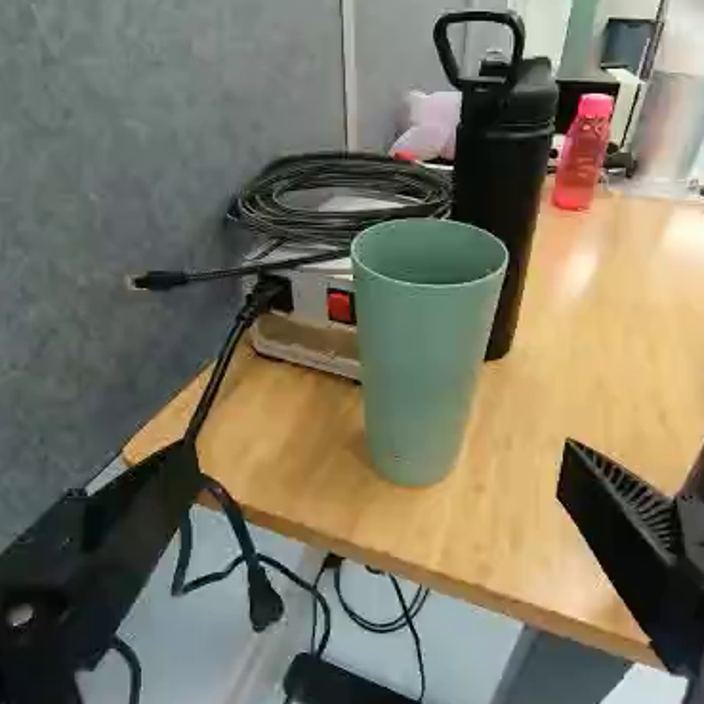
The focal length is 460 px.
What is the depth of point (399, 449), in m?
0.30
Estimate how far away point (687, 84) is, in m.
0.79
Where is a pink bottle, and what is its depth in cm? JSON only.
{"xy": [584, 155], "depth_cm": 74.0}
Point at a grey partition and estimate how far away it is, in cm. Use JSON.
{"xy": [41, 159], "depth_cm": 29.5}
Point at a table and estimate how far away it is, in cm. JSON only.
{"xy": [632, 292], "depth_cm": 56.0}
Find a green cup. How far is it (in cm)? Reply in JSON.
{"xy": [422, 367], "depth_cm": 25.5}
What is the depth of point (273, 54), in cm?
50.3
